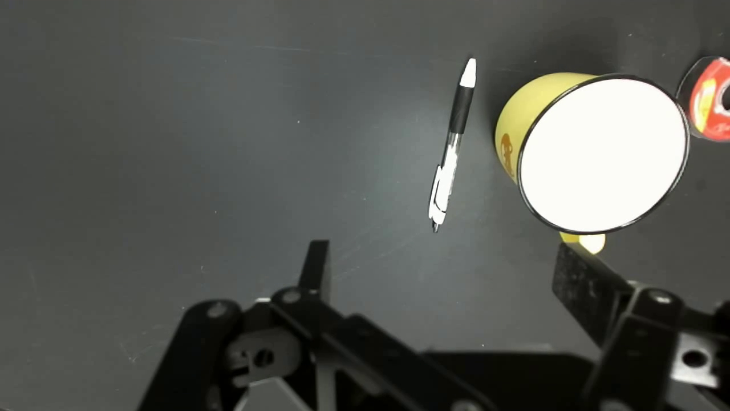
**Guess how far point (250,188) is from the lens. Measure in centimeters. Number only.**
35.4

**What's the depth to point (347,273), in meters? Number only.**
0.381

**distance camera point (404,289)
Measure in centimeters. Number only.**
38.5

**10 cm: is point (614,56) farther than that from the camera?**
Yes

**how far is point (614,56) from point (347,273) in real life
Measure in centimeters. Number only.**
27.0

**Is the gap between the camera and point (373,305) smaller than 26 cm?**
No

